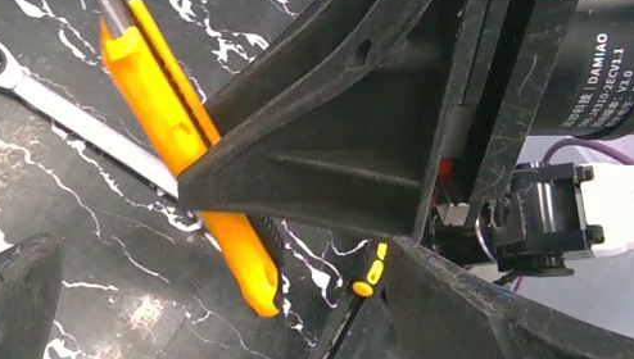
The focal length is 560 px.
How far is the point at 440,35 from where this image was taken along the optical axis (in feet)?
0.487

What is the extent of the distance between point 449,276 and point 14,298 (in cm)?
8.9

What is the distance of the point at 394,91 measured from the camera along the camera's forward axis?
161 millimetres

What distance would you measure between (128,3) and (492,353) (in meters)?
0.144

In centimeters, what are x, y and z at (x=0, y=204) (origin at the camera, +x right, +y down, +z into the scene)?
(-20.7, 1.6, 33.6)

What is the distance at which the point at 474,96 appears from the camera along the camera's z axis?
0.513 ft

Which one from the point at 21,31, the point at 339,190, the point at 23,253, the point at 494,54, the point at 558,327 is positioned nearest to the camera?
the point at 558,327

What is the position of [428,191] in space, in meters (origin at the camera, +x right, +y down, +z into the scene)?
(0.032, 0.004, 0.170)

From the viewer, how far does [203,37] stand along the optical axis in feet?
1.507

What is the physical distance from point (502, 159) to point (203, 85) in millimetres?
324

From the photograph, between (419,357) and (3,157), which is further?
(3,157)

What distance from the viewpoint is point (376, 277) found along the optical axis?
0.492 metres

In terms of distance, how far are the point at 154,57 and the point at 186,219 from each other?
0.251m

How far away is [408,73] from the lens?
0.515 feet

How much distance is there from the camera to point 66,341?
342 mm

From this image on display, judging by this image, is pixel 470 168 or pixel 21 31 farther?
pixel 21 31

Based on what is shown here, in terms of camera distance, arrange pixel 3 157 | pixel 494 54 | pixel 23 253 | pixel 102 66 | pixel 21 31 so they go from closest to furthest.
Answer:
pixel 23 253
pixel 494 54
pixel 3 157
pixel 21 31
pixel 102 66

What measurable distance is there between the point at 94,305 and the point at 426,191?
0.901 ft

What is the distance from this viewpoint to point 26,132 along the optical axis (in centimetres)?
35.6

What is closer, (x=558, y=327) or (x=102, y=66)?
(x=558, y=327)

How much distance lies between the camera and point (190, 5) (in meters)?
0.459

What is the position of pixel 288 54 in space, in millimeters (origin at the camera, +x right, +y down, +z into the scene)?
(-11, -43, 191)

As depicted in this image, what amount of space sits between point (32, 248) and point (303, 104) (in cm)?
8.4
